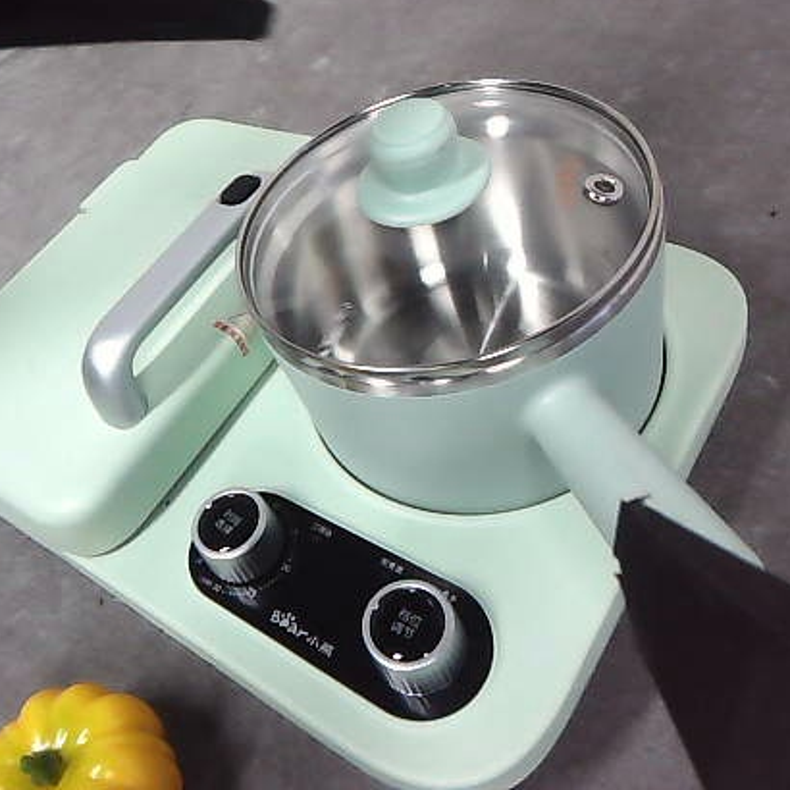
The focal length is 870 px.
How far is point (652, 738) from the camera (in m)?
0.32
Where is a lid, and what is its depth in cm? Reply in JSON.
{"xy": [463, 230], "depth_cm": 30.1}
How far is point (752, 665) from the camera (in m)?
0.09
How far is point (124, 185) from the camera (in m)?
0.51
